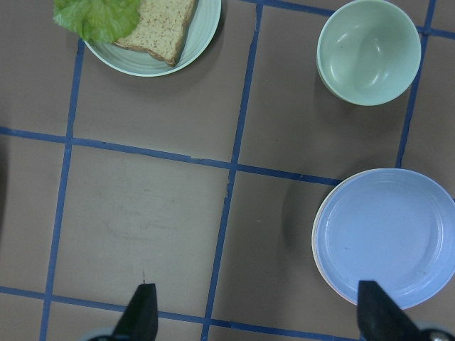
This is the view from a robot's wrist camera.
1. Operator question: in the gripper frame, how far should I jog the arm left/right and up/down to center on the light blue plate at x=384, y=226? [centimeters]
21.7 cm right, 6.2 cm down
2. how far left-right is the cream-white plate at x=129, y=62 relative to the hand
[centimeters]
15.6 cm left
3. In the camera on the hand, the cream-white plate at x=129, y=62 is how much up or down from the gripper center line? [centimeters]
17.6 cm up
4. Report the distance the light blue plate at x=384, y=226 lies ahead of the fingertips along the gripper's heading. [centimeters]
32.8 cm
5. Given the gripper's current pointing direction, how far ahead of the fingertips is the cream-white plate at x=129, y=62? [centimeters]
32.4 cm
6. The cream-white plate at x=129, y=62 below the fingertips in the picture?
no
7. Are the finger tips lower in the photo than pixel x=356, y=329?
no
